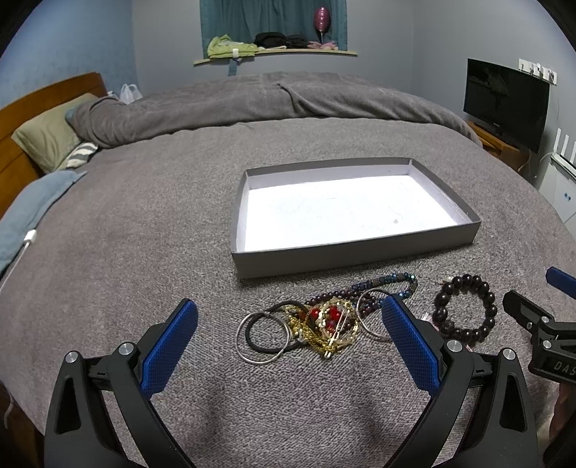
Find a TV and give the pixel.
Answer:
[507, 102]

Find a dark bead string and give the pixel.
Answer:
(383,283)

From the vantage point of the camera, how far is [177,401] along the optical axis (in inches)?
5.07

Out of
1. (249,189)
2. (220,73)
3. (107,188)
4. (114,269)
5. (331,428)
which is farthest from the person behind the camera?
(220,73)

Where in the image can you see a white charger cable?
(29,239)

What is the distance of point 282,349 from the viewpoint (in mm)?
160

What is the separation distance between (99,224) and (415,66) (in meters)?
2.884

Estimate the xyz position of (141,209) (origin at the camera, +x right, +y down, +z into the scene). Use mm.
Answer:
(-268, -45, 354)

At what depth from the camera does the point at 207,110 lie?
717mm

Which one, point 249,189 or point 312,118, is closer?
point 249,189

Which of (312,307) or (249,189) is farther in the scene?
(249,189)

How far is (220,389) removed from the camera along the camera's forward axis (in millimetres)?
140

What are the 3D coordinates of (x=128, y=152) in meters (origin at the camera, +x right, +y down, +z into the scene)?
(-0.587, -0.299, 0.650)

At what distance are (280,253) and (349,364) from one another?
0.362 ft

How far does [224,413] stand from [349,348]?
0.110m

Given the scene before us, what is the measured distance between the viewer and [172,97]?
901 mm

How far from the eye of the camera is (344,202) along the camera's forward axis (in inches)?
12.42

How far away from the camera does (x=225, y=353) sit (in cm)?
16.2

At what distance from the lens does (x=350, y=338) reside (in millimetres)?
162

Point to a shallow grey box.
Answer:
(349, 256)

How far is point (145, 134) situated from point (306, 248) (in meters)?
0.912
